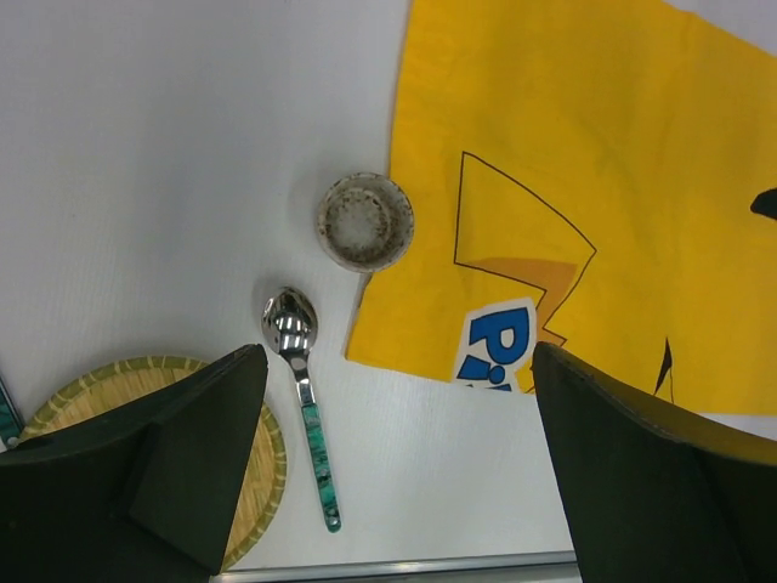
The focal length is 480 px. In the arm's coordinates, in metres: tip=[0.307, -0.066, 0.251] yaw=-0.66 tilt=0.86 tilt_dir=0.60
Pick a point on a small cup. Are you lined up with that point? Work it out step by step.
Small cup: pixel (366, 221)
Spot straight below the gripper: (304, 300)
Gap right in the image ≈ 0.051 m
Gap up in the image ≈ 0.060 m
Image right, in the arm's axes = (cos(yaw), sin(yaw)) = (cos(-0.66), sin(-0.66)) = (0.790, -0.613)
Image up, in the arm's axes = (-sin(yaw), cos(yaw)) = (0.613, 0.790)
Move = gap right · image right + gap up · image up = 0.051 · (0.790, -0.613) + 0.060 · (0.613, 0.790) = (0.077, 0.016) m
Target = tip + move = (0.307, -0.066) + (0.077, 0.016) = (0.384, -0.050) m
Length of the move = √(0.077² + 0.016²) = 0.079 m
Lined up (within 0.02 m)? 0.079 ≥ 0.02, so no
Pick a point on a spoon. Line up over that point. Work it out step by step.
Spoon: pixel (289, 322)
Spot straight below the gripper: (304, 300)
Gap right in the image ≈ -0.011 m
Gap up in the image ≈ -0.016 m
Image right, in the arm's axes = (cos(yaw), sin(yaw)) = (cos(-0.66), sin(-0.66)) = (0.790, -0.613)
Image up, in the arm's axes = (-sin(yaw), cos(yaw)) = (0.613, 0.790)
Move = gap right · image right + gap up · image up = -0.011 · (0.790, -0.613) + (-0.016) · (0.613, 0.790) = (-0.018, -0.006) m
Target = tip + move = (0.307, -0.066) + (-0.018, -0.006) = (0.289, -0.072) m
Length of the move = √((-0.018)² + (-0.006)²) = 0.019 m
Lined up before the move (within 0.02 m)? 0.019 < 0.02, so yes
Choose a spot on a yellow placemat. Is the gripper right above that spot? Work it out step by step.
Yellow placemat: pixel (123, 381)
Spot straight below the gripper: (304, 300)
Gap right in the image ≈ -0.124 m
Gap up in the image ≈ -0.053 m
Image right, in the arm's axes = (cos(yaw), sin(yaw)) = (cos(-0.66), sin(-0.66)) = (0.790, -0.613)
Image up, in the arm's axes = (-sin(yaw), cos(yaw)) = (0.613, 0.790)
Move = gap right · image right + gap up · image up = -0.124 · (0.790, -0.613) + (-0.053) · (0.613, 0.790) = (-0.130, 0.034) m
Target = tip + move = (0.307, -0.066) + (-0.130, 0.034) = (0.177, -0.032) m
Length of the move = √((-0.130)² + 0.034²) = 0.134 m
Lined up (within 0.02 m)? 0.134 ≥ 0.02, so no
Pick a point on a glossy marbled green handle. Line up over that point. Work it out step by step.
Glossy marbled green handle: pixel (317, 443)
Spot straight below the gripper: (304, 300)
Gap right in the image ≈ 0.012 m
Gap up in the image ≈ -0.118 m
Image right, in the arm's axes = (cos(yaw), sin(yaw)) = (cos(-0.66), sin(-0.66)) = (0.790, -0.613)
Image up, in the arm's axes = (-sin(yaw), cos(yaw)) = (0.613, 0.790)
Move = gap right · image right + gap up · image up = 0.012 · (0.790, -0.613) + (-0.118) · (0.613, 0.790) = (-0.063, -0.101) m
Target = tip + move = (0.307, -0.066) + (-0.063, -0.101) = (0.244, -0.167) m
Length of the move = √((-0.063)² + (-0.101)²) = 0.119 m
Lined up before the move (within 0.02 m)? 0.119 ≥ 0.02, so no
